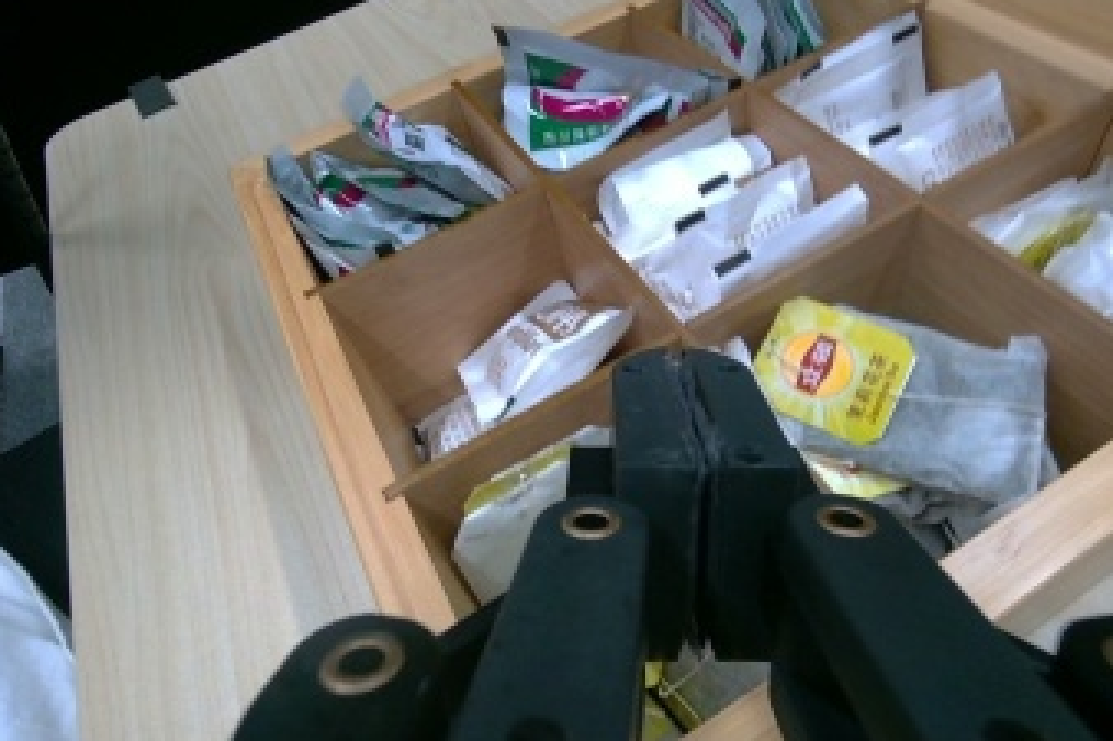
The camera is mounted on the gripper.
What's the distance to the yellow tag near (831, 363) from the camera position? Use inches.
Approximately 6.4in
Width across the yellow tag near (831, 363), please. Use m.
Approximately 0.031m
